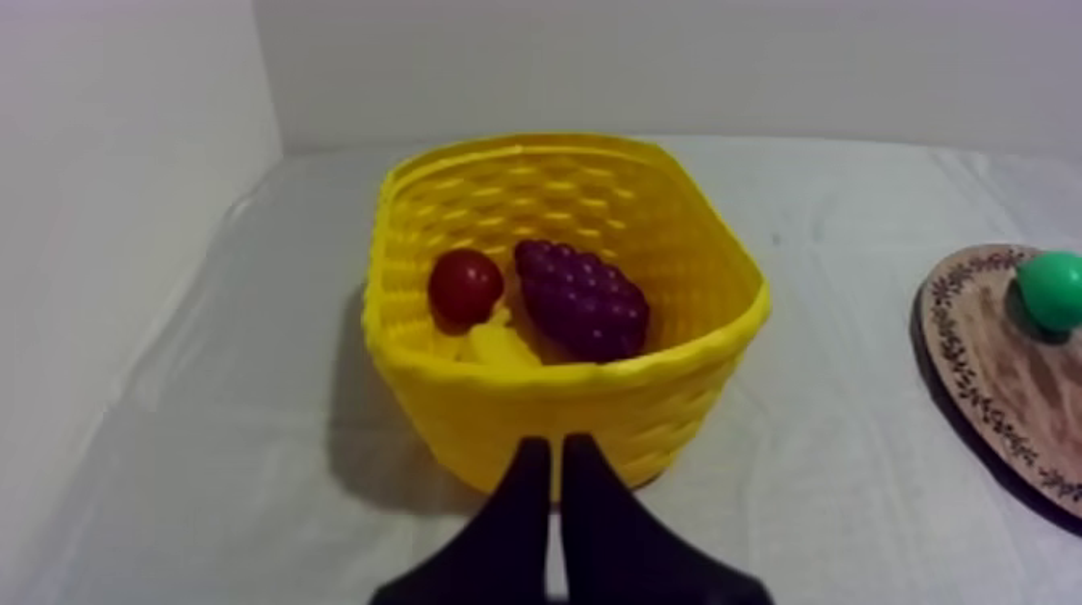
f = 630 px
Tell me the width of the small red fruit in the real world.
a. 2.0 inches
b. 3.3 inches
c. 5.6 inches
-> a. 2.0 inches
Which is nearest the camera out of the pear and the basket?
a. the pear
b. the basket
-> b. the basket
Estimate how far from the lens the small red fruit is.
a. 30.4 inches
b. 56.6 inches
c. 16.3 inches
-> c. 16.3 inches
